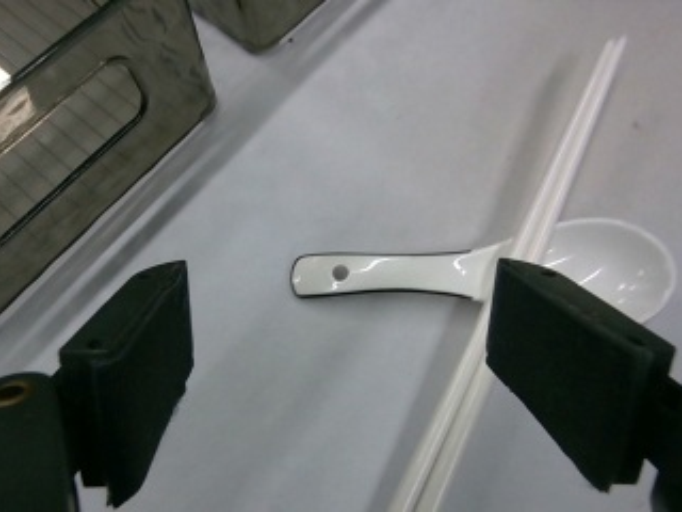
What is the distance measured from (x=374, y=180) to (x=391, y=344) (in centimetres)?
7.1

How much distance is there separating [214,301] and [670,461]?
0.494 ft

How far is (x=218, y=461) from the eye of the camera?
0.163m

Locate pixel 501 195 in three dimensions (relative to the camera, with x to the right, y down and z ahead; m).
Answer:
(0.068, -0.026, 0.202)

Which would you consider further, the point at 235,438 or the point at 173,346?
the point at 235,438

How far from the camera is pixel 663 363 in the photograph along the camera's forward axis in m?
0.067

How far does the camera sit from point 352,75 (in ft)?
0.719

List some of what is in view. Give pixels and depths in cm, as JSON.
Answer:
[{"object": "spoon handle", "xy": [391, 276], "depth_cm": 17.6}]

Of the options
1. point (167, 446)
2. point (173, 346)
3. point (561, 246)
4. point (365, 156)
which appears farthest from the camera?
point (365, 156)

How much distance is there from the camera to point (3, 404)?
0.189 ft

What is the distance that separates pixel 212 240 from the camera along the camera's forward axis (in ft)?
0.624

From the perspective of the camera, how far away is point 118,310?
2.91 inches

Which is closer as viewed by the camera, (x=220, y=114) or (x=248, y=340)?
(x=248, y=340)

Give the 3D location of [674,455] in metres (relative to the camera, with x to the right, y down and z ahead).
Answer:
(0.044, 0.027, 0.065)

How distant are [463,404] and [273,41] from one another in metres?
0.180

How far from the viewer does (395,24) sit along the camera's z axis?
230 millimetres

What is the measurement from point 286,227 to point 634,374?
14.4cm

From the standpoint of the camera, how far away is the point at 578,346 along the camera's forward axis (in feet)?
0.254
